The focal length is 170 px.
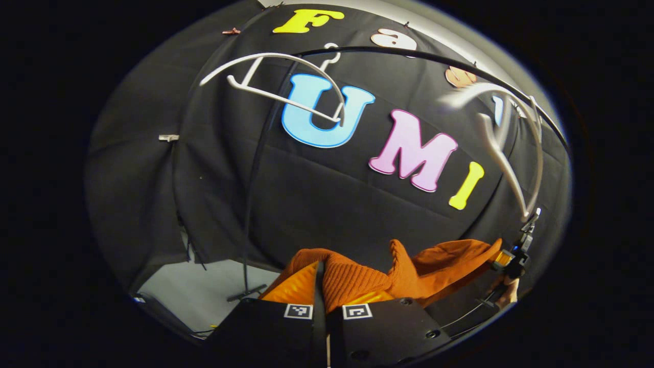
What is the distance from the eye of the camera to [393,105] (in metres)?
0.529

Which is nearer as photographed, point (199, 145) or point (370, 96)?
point (370, 96)

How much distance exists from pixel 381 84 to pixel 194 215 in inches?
46.99

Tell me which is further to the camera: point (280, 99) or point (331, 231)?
point (331, 231)

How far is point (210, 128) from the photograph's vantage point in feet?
1.870

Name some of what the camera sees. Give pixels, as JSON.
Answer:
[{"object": "rail", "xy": [409, 52]}]

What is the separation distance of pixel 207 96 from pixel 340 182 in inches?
31.02

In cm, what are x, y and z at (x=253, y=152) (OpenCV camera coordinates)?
(-30.9, -16.6, 62.5)

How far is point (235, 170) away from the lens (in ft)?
2.220

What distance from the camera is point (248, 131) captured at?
587 mm

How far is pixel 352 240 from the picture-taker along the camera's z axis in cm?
79.1

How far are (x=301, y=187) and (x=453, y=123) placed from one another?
78.3 centimetres

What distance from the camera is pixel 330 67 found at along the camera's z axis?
47.9cm

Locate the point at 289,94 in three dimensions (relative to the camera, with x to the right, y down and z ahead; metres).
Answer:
(-0.144, -0.403, 0.522)

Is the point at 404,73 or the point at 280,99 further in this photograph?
the point at 404,73

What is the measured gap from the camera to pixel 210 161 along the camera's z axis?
63.1 cm

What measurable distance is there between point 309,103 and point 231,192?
619mm

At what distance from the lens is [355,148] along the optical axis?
606 millimetres
